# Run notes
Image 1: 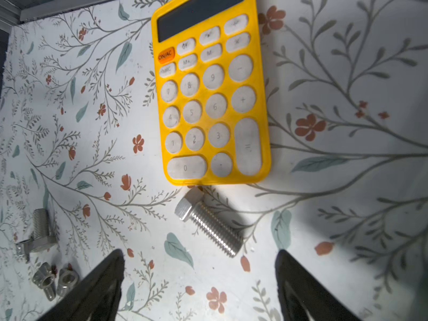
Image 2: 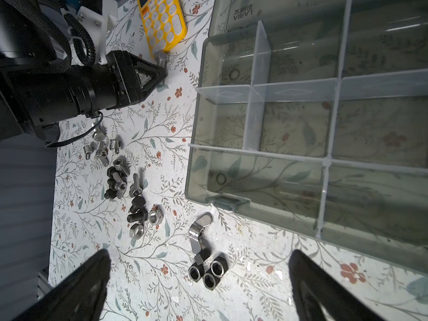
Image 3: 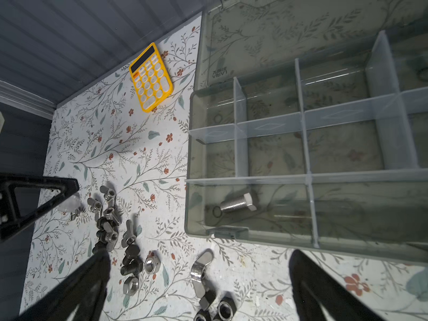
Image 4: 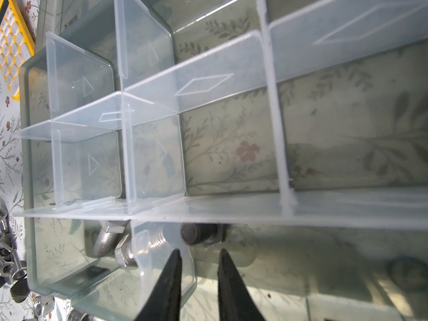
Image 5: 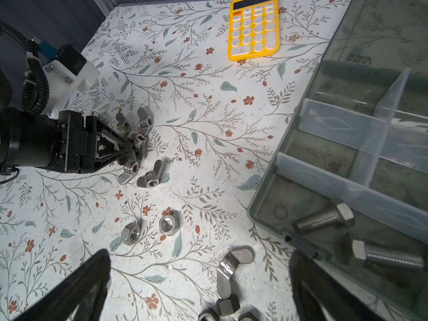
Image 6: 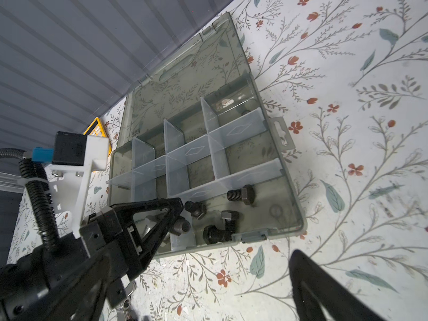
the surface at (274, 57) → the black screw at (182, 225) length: 28 centimeters.
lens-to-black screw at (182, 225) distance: 22 centimeters.
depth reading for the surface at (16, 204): 66 centimeters.
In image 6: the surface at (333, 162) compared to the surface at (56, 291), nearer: The surface at (56, 291).
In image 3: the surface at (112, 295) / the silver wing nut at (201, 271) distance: 21 centimeters.
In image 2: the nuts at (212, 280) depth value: 26 centimeters.
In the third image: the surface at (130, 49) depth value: 47 centimeters.
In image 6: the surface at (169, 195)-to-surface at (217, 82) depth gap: 10 centimeters.
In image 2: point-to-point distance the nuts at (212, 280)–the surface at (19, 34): 35 centimeters.
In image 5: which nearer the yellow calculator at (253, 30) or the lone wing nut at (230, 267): The lone wing nut.
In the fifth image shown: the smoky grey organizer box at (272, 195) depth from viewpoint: 23 centimeters.
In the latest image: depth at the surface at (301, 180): 23 centimeters.
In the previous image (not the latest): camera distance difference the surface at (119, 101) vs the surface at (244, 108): 8 centimeters.
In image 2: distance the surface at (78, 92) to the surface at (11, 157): 54 centimeters.
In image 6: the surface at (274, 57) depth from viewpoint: 30 centimeters.
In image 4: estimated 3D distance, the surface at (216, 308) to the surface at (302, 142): 13 centimeters.
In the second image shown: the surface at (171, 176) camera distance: 31 centimeters.
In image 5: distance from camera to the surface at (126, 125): 32 centimeters.
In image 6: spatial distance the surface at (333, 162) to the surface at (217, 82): 23 centimeters.
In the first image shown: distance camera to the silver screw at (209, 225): 13 centimeters.
